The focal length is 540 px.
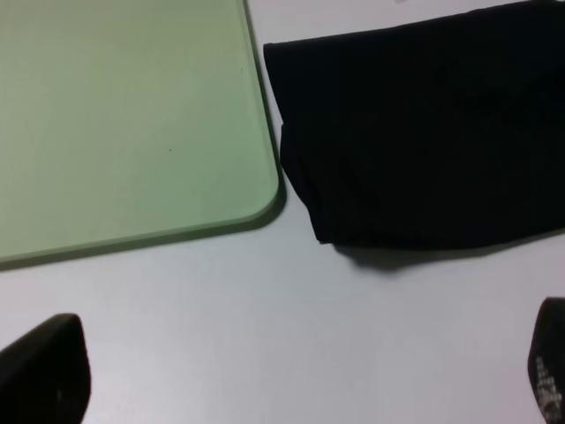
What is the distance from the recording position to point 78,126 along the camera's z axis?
1.577ft

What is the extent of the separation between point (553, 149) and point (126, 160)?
34.6 cm

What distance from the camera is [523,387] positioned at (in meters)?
0.348

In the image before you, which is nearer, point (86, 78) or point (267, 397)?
point (267, 397)

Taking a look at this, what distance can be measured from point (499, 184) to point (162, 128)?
28.3 centimetres

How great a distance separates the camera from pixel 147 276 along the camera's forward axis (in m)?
0.403

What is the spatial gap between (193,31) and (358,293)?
0.317 m

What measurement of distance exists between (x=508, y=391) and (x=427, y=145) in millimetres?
193

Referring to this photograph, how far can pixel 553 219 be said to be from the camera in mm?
402

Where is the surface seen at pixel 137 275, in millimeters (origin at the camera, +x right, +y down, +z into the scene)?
(-108, 50, 403)

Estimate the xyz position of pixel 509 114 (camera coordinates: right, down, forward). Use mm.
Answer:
(185, -76, 438)

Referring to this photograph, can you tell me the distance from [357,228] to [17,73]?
1.187ft

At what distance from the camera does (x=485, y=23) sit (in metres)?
0.496

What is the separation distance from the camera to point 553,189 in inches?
16.21

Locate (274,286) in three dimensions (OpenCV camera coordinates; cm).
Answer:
(-0.5, 5.7, 39.3)

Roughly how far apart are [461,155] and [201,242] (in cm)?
21.8

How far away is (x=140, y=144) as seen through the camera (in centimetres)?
46.7

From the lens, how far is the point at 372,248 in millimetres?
405

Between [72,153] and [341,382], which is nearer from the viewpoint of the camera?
[341,382]

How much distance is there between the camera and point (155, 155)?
1.506ft

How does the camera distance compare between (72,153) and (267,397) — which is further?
(72,153)
